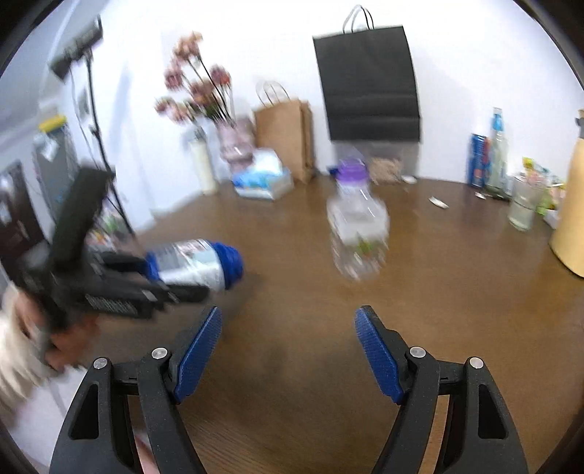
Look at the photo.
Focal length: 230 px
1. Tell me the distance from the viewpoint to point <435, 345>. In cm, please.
17.4
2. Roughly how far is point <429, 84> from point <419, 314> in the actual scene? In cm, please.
64.1
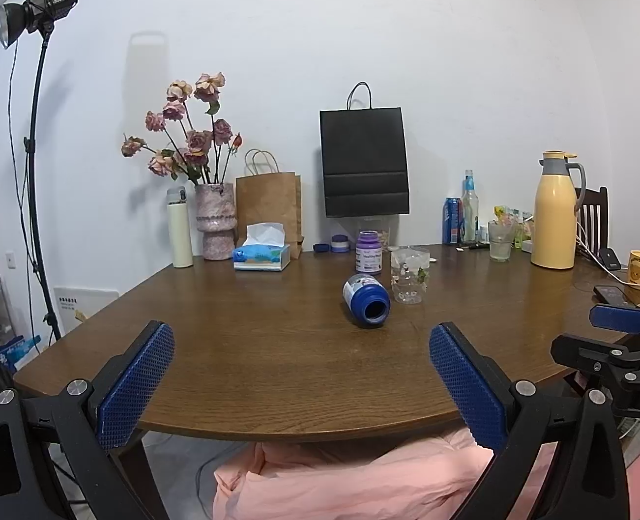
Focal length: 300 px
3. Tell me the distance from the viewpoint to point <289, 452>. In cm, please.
33.3
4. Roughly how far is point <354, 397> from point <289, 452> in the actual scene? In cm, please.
13.2
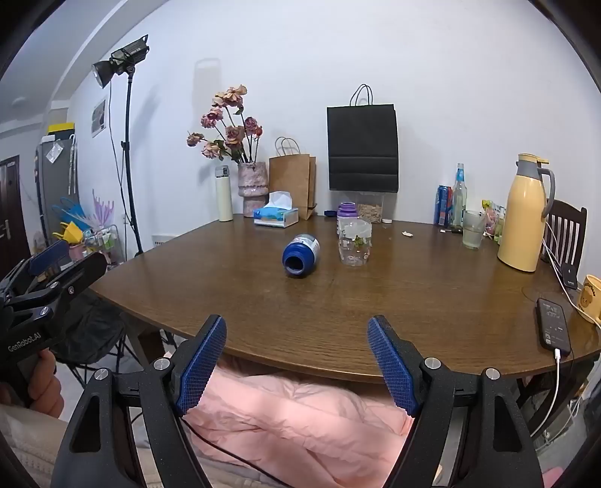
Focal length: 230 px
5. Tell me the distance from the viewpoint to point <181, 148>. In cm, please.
108.9
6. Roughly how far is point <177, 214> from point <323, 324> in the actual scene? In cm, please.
126.9
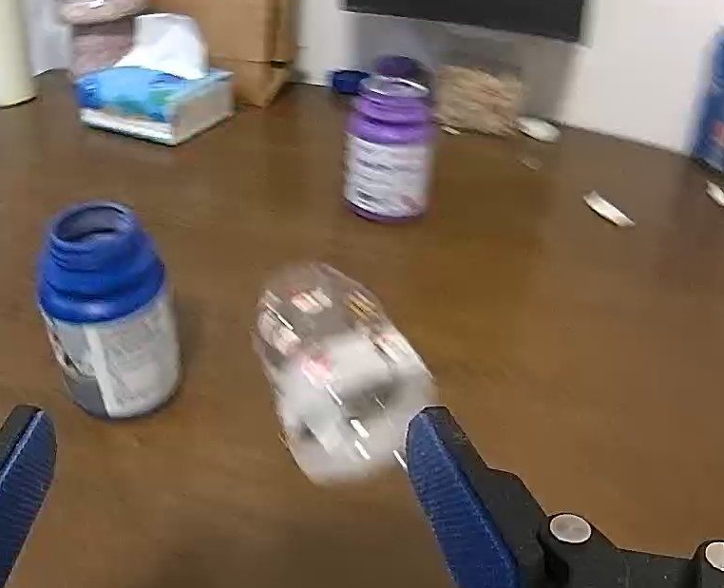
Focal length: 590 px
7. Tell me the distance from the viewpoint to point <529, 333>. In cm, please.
35.7
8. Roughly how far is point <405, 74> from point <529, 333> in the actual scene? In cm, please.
41.1
